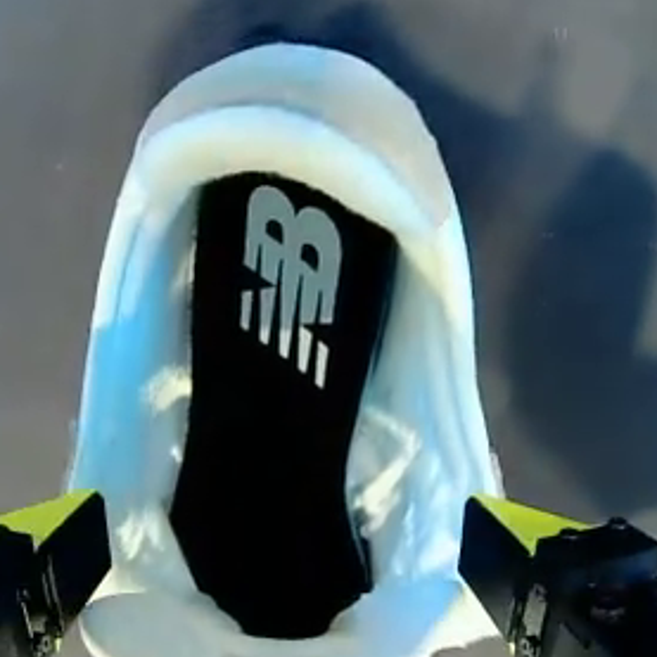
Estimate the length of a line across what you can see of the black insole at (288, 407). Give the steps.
Real span ≈ 5.1 cm
Opposite edges: (191, 399), (356, 413)
Span in pixels = √((356 - 191)² + (413 - 399)²) = 166 px
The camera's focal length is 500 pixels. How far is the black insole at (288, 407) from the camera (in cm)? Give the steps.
Distance from the camera = focal length × real span / span in pixels = 500 × 5.1 / 166 = 15.4 cm
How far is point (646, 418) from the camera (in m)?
0.191
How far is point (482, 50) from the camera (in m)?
0.162
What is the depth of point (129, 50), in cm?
17.4
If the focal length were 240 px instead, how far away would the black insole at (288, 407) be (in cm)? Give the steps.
Distance from the camera = focal length × real span / span in pixels = 240 × 5.1 / 166 = 7.4 cm
